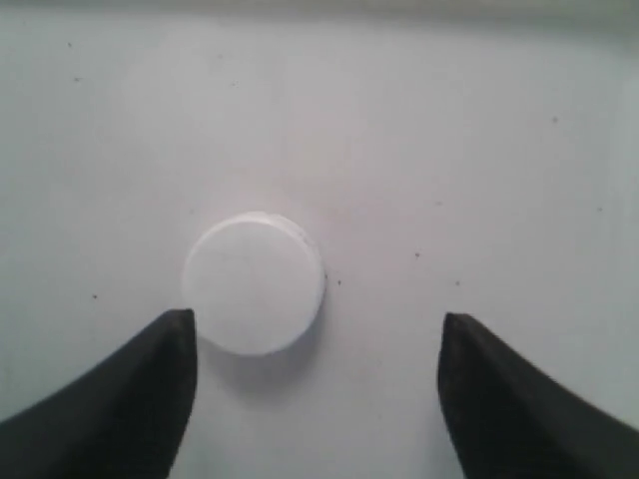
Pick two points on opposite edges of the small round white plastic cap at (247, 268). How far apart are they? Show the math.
Real size ≈ 4.4 cm
Edge pixels: (224, 220), (285, 348)
Size in the image = √((285 - 224)² + (348 - 220)²) = 142 px
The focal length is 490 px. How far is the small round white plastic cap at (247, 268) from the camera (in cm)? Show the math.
Distance from the camera = focal length · real size / size in the image = 490 · 4.4 / 142 = 15.2 cm
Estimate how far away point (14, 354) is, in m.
0.17
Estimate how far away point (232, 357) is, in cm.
16.3
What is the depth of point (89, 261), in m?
0.17
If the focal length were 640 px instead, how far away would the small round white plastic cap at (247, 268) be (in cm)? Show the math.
Distance from the camera = focal length · real size / size in the image = 640 · 4.4 / 142 = 19.8 cm
